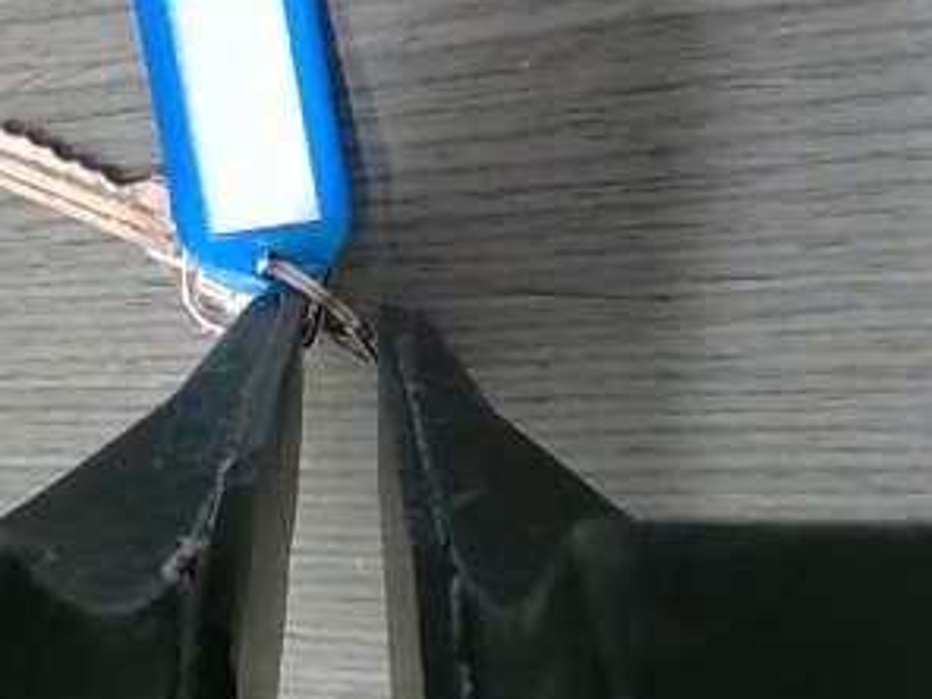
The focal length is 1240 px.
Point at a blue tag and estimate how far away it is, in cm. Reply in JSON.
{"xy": [231, 1], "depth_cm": 14.4}
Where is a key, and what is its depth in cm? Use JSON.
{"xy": [133, 209], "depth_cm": 15.9}
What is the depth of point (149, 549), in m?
0.076
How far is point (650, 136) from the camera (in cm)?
13.7
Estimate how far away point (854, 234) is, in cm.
13.2
